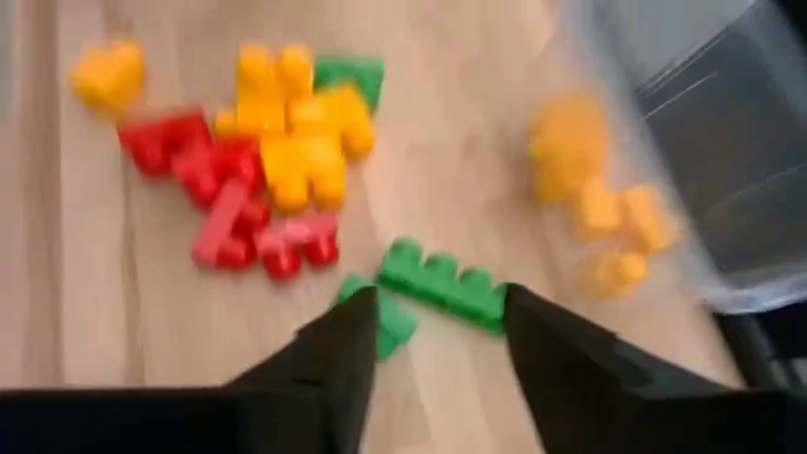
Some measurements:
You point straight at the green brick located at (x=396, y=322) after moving 2 cm left and 12 cm down.
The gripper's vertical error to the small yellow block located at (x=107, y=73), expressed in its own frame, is 6 cm up.
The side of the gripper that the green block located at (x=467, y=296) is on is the right.
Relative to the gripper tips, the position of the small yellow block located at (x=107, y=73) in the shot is higher.
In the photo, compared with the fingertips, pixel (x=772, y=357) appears lower.
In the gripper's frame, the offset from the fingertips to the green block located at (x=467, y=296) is 4 cm right, 11 cm down and 19 cm forward.
